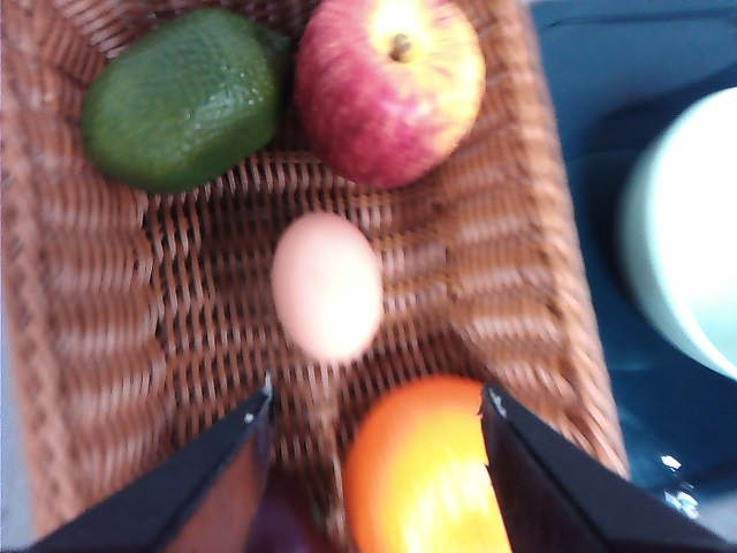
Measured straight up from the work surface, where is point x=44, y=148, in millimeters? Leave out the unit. 53
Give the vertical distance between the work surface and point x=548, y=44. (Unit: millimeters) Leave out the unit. 0
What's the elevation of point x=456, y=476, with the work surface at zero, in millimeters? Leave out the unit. 69
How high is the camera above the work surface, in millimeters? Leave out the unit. 244
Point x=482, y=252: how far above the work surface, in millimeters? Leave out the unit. 29
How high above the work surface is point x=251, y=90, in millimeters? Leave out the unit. 57
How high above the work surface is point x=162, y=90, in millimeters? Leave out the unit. 64
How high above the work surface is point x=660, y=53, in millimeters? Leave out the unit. 0
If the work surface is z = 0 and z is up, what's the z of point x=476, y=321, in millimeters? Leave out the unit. 20
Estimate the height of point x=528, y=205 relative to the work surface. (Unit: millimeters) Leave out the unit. 55
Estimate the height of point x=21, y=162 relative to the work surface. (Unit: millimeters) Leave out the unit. 62
